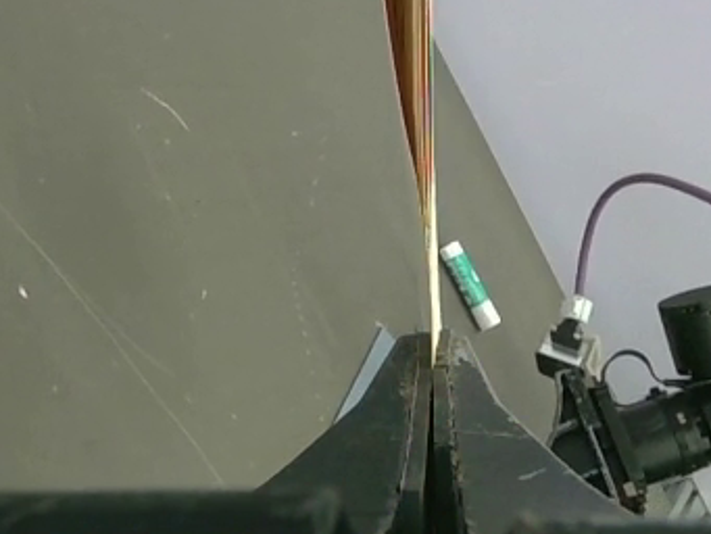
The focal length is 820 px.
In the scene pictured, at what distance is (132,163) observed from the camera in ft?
1.69

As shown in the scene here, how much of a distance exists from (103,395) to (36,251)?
0.08 m

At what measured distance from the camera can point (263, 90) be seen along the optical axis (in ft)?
2.11

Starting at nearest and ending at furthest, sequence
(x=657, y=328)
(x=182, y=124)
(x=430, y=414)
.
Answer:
(x=430, y=414)
(x=182, y=124)
(x=657, y=328)

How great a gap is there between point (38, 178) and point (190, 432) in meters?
0.16

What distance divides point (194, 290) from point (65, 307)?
0.283ft

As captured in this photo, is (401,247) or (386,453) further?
(401,247)

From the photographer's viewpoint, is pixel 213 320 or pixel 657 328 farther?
pixel 657 328

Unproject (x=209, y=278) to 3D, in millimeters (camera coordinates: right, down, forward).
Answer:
(-90, 7, 518)

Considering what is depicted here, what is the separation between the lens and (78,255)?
17.98 inches

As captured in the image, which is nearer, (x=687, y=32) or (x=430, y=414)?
(x=430, y=414)

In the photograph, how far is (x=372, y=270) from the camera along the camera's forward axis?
644 mm

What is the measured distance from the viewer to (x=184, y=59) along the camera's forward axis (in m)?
0.59

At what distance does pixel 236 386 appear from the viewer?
1.629 feet

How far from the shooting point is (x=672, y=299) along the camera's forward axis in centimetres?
55.7

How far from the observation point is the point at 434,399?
0.11 meters

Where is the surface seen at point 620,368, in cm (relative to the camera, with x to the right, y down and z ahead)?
(29.5, 11.3, 88.7)

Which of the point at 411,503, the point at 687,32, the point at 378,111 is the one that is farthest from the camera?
the point at 687,32

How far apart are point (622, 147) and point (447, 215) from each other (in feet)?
0.82

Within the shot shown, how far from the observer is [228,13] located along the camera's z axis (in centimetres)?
65.1

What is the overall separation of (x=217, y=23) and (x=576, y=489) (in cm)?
60.9

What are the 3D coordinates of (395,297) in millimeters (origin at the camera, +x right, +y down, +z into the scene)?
(32, 24, 650)

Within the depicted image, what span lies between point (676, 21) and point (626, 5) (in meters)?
0.06
